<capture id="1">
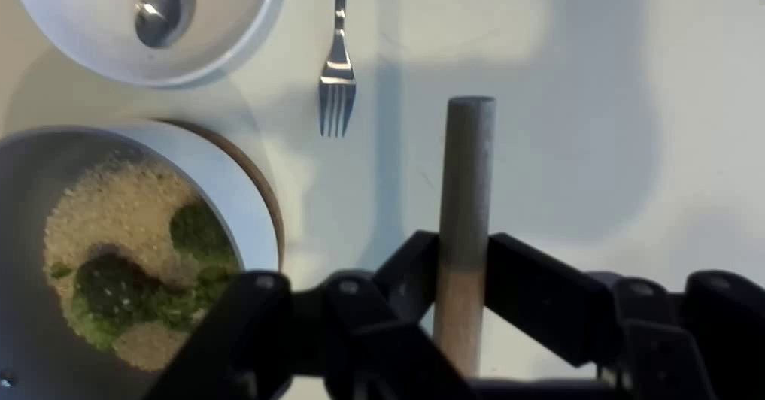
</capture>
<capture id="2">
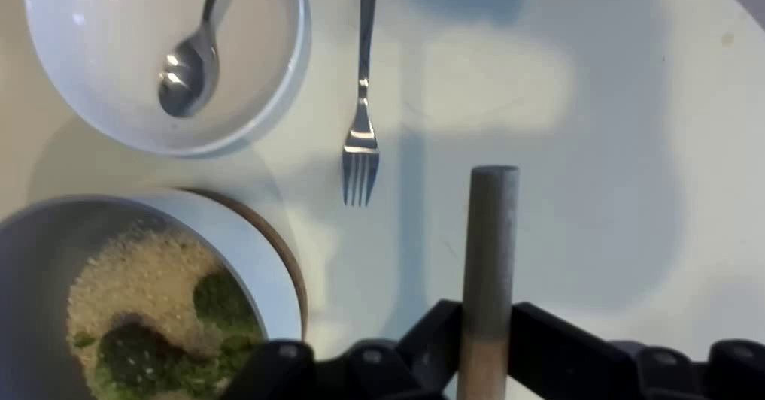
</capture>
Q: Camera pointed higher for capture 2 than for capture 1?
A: yes
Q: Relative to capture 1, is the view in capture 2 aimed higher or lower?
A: higher
